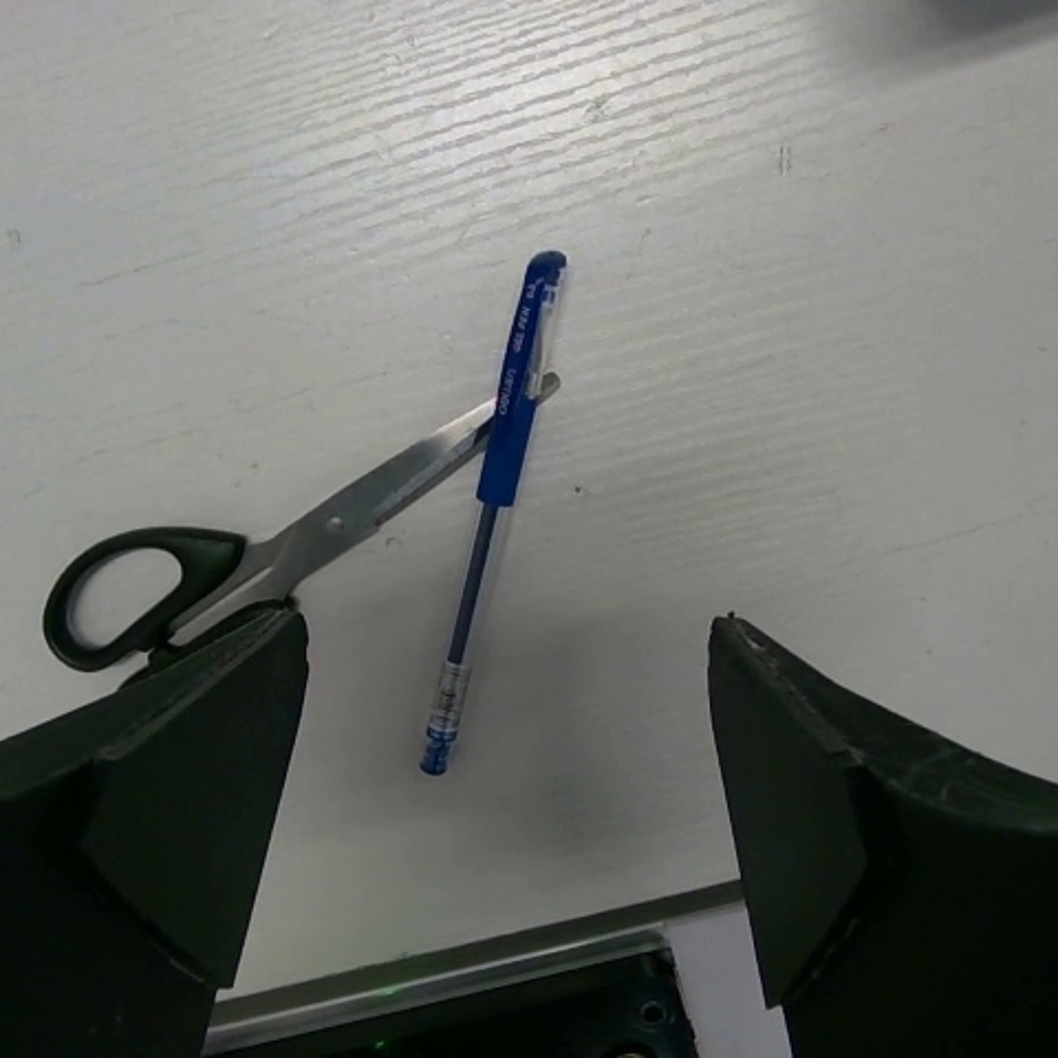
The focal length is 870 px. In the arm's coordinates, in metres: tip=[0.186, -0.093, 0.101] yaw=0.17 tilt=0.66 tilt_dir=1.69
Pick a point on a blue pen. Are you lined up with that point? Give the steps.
Blue pen: at (492, 497)
Where the gripper would land if it went straight down: (504, 524)
Error right in the picture ≈ -0.002 m
Error up in the picture ≈ 0.010 m
Picture right, in the arm's axes = (cos(yaw), sin(yaw)) = (cos(0.17), sin(0.17)) = (0.986, 0.169)
Picture up, in the arm's axes = (-sin(yaw), cos(yaw)) = (-0.169, 0.986)
Move = error right · picture right + error up · picture up = -0.002 · (0.986, 0.169) + 0.010 · (-0.169, 0.986) = (-0.004, 0.010) m
Target = tip + move = (0.186, -0.093) + (-0.004, 0.010) = (0.182, -0.083) m
Distance to move = √((-0.004)² + 0.010²) = 0.011 m
Lined up (within 0.02 m)? 0.011 < 0.02, so yes
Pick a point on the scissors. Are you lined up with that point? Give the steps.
Scissors: at (254, 569)
Where the gripper would land if it went straight down: (504, 524)
Error right in the picture ≈ -0.069 m
Error up in the picture ≈ -0.012 m
Picture right, in the arm's axes = (cos(yaw), sin(yaw)) = (cos(0.17), sin(0.17)) = (0.986, 0.169)
Picture up, in the arm's axes = (-sin(yaw), cos(yaw)) = (-0.169, 0.986)
Move = error right · picture right + error up · picture up = -0.069 · (0.986, 0.169) + (-0.012) · (-0.169, 0.986) = (-0.066, -0.023) m
Target = tip + move = (0.186, -0.093) + (-0.066, -0.023) = (0.120, -0.116) m
Distance to move = √((-0.066)² + (-0.023)²) = 0.070 m
Lined up (within 0.02 m)? 0.070 ≥ 0.02, so no
